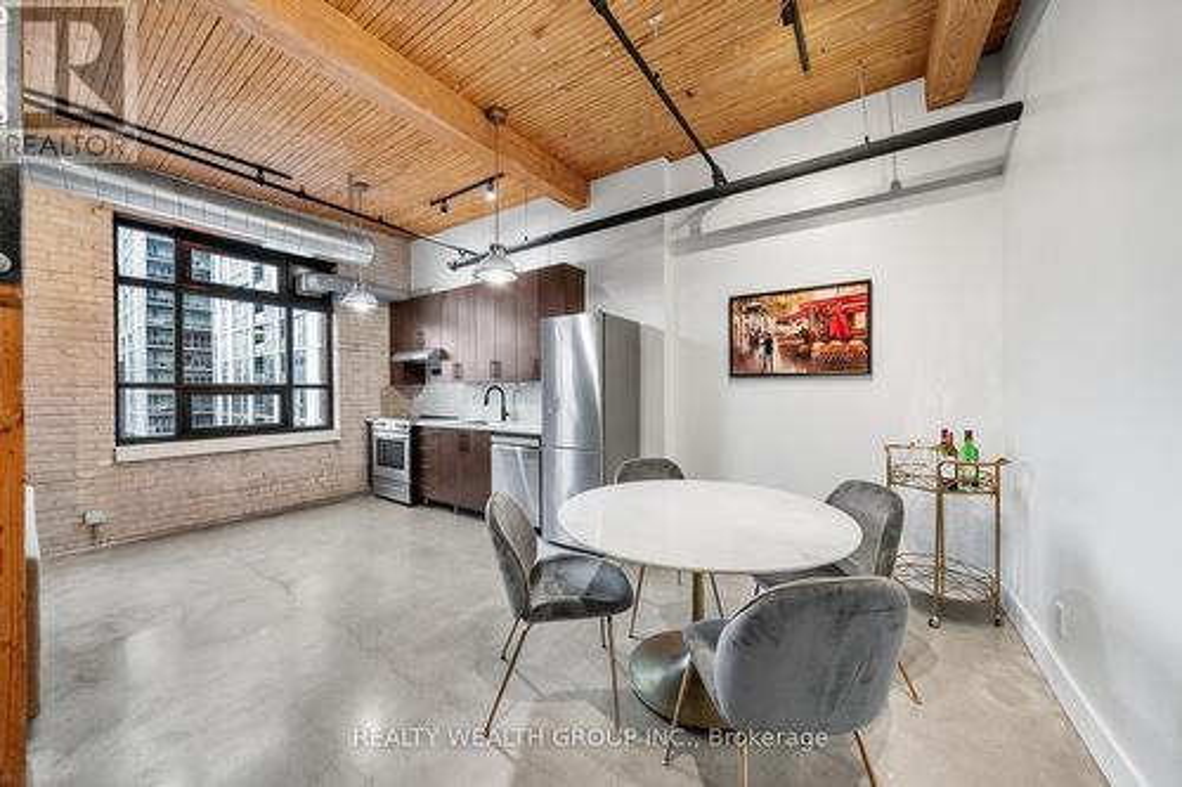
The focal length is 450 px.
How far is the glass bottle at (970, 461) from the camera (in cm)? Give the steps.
Edges: (969, 429), (969, 486)
Actual span ≈ 34.5 cm
Span in pixels = 486 - 429 = 57 px
Distance = focal length × actual span / span in pixels = 450 × 34.5 / 57 = 272.4 cm
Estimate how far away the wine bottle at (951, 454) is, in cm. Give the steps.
Edges: (944, 427), (954, 490)
Actual span ≈ 38.6 cm
Span in pixels = √((954 - 944)² + (490 - 427)²) = 64 px
Distance = focal length × actual span / span in pixels = 450 × 38.6 / 64 = 271.4 cm
